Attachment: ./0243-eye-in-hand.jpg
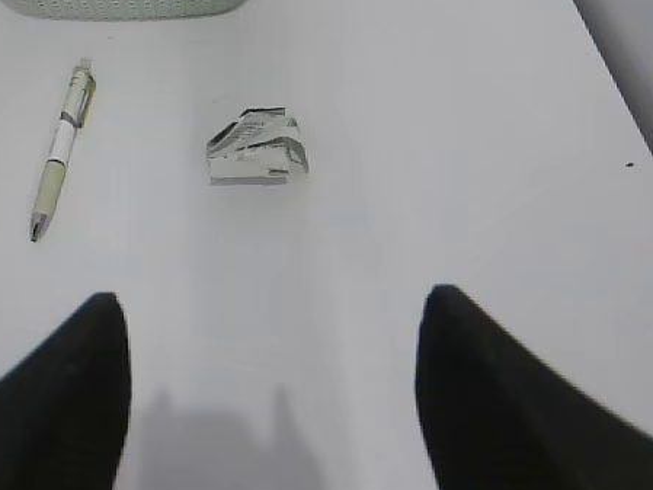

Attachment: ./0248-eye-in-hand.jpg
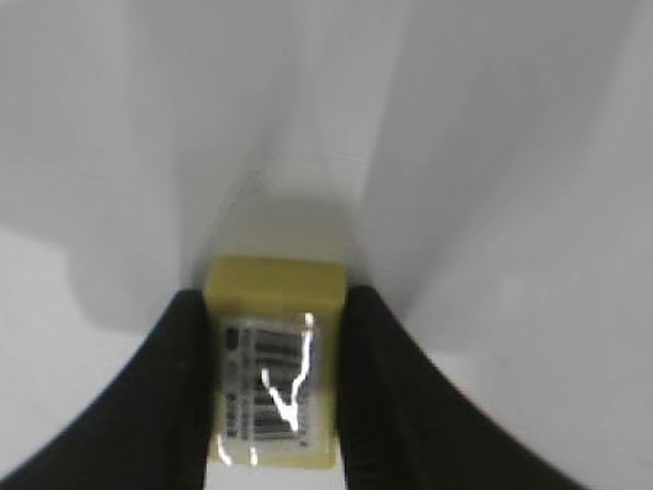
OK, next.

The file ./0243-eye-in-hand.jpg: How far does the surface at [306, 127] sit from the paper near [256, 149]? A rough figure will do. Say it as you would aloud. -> Four centimetres.
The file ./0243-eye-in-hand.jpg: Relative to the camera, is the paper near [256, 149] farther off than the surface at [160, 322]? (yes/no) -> Yes.
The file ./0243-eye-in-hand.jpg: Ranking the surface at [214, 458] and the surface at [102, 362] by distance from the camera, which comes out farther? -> The surface at [214, 458].
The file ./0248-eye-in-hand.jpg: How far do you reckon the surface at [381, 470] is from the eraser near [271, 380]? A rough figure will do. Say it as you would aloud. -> Three centimetres.
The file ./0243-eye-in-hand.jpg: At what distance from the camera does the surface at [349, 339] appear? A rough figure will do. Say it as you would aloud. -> Thirty-seven centimetres.
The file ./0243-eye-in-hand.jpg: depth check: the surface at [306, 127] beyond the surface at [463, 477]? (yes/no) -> Yes.
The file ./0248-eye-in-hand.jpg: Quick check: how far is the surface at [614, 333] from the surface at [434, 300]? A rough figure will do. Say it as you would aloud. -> Three centimetres.
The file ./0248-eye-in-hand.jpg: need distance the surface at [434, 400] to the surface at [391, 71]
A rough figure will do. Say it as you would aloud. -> Four centimetres.
